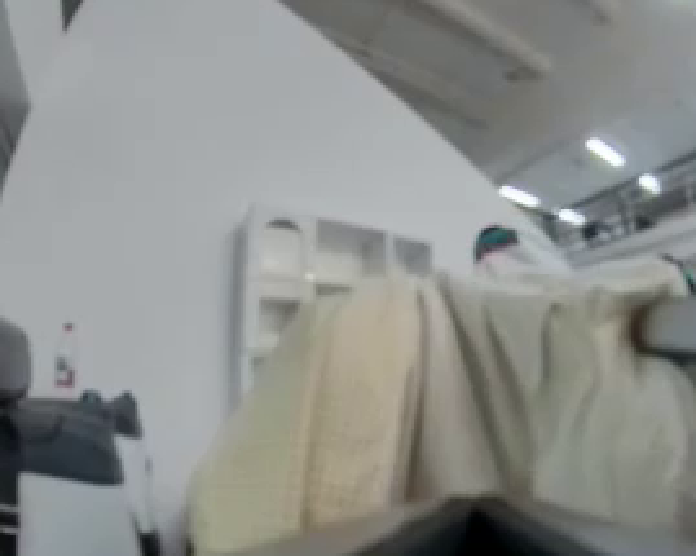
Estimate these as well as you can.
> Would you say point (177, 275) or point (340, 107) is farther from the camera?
point (340, 107)
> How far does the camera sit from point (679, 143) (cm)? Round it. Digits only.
529
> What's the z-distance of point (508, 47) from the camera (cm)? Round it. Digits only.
513
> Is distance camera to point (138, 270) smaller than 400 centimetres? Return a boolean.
True
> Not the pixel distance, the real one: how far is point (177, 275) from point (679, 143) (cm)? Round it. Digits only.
795
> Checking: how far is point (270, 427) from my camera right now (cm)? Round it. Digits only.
20
